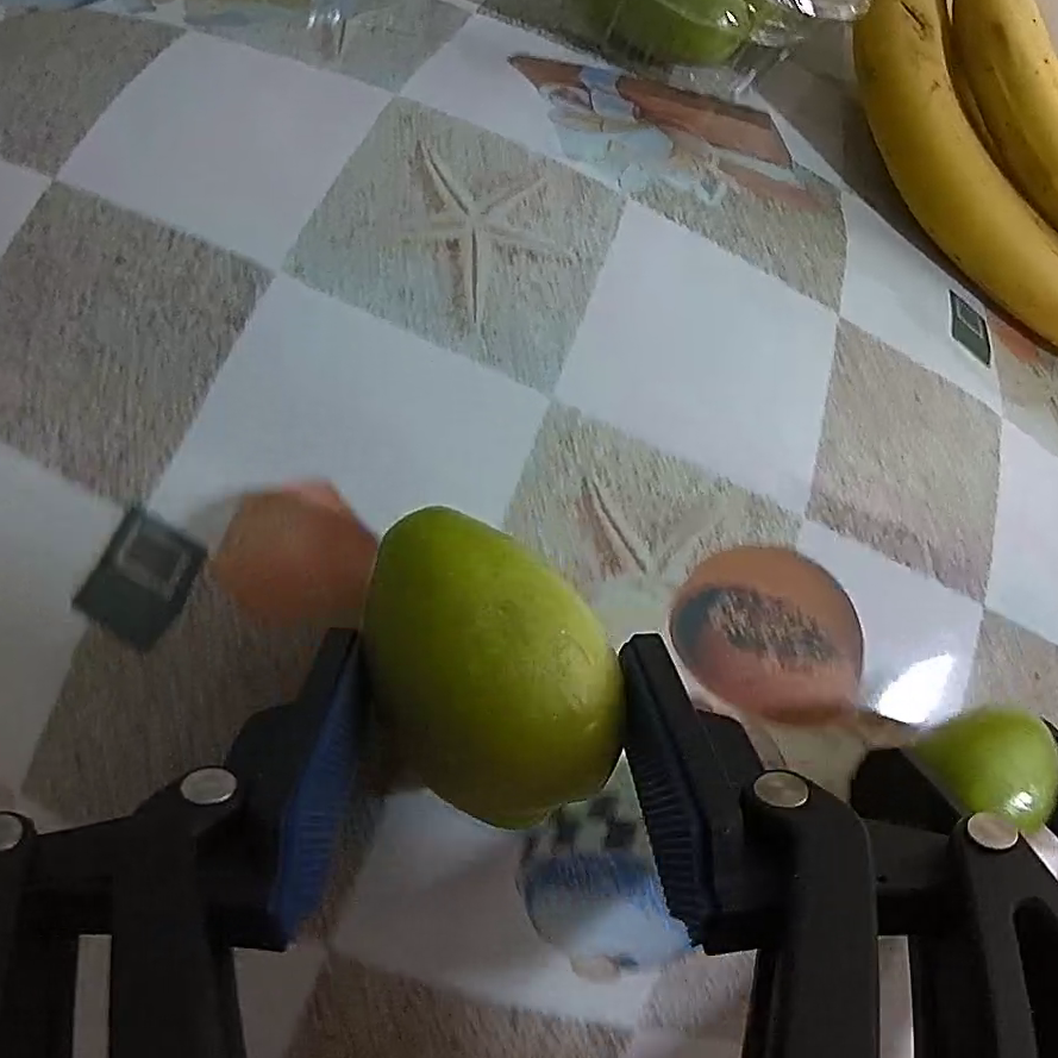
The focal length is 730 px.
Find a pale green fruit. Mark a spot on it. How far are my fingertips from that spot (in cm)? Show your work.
Where the fingertips would meet: pixel (483, 645), depth ~ 13.1 cm
Pale green fruit: pixel (488, 662), depth ~ 9.9 cm
Ahead = object depth - fingertip depth = 9.9 - 13.1 = -3.2 cm
Right of the fingertips ~ 0.1 cm
Down from the fingertips ~ -0.6 cm
Distance = sqrt(ahead**2 + right**2 + down**2) = sqrt((-3.2)**2 + 0.1**2 + (-0.6)**2) = 3.3 cm
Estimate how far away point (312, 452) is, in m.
0.143
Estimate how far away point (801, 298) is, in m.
0.182
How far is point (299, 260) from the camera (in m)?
0.155
